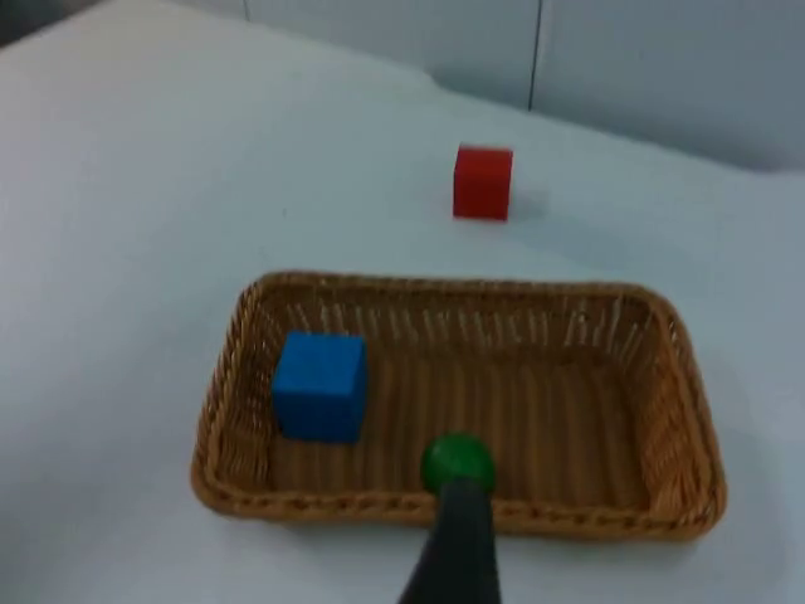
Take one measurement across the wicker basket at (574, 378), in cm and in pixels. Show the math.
Actual size ≈ 29.6 cm
Opposite edges: (208, 396), (708, 415)
Apparent size = √((708 − 208)² + (415 − 396)²) = 500 px
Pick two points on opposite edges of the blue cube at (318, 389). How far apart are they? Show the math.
Actual size ≈ 6.7 cm
Opposite edges: (315, 440), (323, 335)
Apparent size = √((323 − 315)² + (440 − 335)²) = 105 px
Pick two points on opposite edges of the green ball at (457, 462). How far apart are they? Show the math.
Actual size ≈ 4.2 cm
Opposite edges: (420, 464), (491, 461)
Apparent size = √((491 − 420)² + (464 − 461)²) = 71 px
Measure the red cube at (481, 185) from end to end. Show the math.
Actual size ≈ 6.3 cm
Opposite edges: (479, 218), (485, 147)
Apparent size = √((485 − 479)² + (218 − 147)²) = 71 px
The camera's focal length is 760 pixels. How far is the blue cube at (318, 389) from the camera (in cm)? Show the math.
Depth = focal length × actual size / apparent size = 760 × 6.7 / 105 = 48.5 cm
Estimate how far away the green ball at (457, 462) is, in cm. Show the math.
Depth = focal length × actual size / apparent size = 760 × 4.2 / 71 = 45.0 cm
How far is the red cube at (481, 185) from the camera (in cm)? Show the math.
Depth = focal length × actual size / apparent size = 760 × 6.3 / 71 = 67.4 cm
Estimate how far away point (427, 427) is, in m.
0.507
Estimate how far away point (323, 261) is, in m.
0.653
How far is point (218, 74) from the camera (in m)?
0.906
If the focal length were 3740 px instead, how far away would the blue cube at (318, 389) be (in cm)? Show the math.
Depth = focal length × actual size / apparent size = 3740 × 6.7 / 105 = 238.6 cm
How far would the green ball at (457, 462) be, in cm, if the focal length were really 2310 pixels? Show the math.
Depth = focal length × actual size / apparent size = 2310 × 4.2 / 71 = 136.6 cm
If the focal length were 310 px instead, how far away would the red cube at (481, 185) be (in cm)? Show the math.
Depth = focal length × actual size / apparent size = 310 × 6.3 / 71 = 27.5 cm
